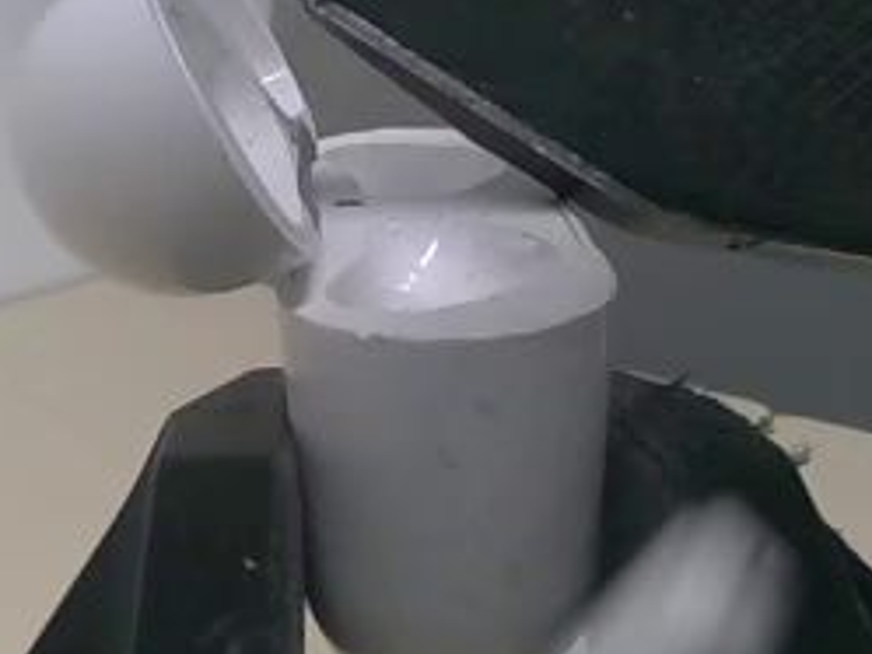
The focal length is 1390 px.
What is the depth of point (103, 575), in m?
0.07
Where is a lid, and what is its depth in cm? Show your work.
Pixel: (166, 141)
Edge pixels: (28, 195), (285, 67)
Size in pixels = √((285 − 28)² + (195 − 67)²) = 287 px
Physical size ≈ 1.7 cm
Depth = focal length × physical size / size in pixels = 1390 × 1.7 / 287 = 8.2 cm
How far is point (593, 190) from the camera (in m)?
0.09
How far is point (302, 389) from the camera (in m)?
0.08
